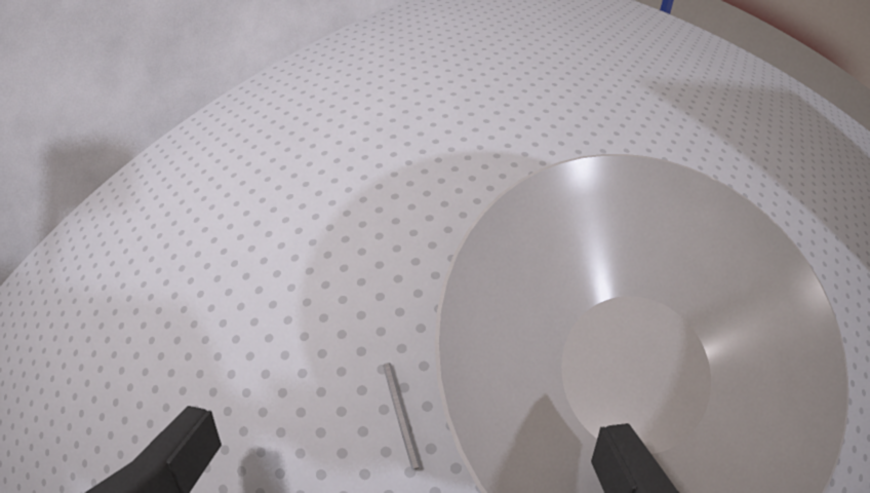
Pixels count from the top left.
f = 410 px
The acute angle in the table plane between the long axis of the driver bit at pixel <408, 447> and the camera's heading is 14 deg.
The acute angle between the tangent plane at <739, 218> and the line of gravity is 46 deg.
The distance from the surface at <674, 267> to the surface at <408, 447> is 5 inches.
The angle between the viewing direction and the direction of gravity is 36 deg.
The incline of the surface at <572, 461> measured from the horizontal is 38 deg.
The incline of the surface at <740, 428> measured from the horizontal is 38 deg.
